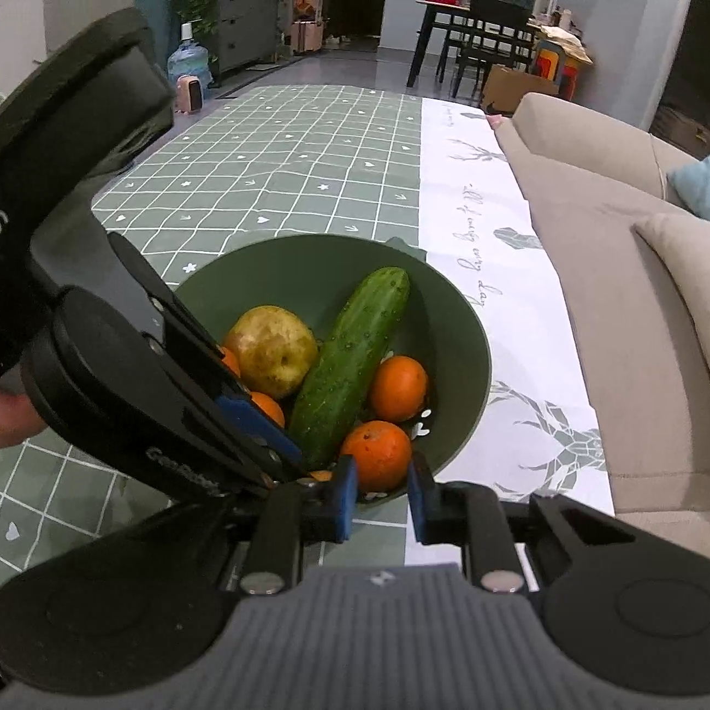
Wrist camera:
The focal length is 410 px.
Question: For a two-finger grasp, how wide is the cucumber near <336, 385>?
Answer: Probably around 3.5 cm.

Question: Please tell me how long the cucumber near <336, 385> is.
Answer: About 12.9 cm.

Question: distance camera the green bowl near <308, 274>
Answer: About 28.7 cm.

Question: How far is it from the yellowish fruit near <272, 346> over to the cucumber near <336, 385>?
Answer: roughly 4.4 cm

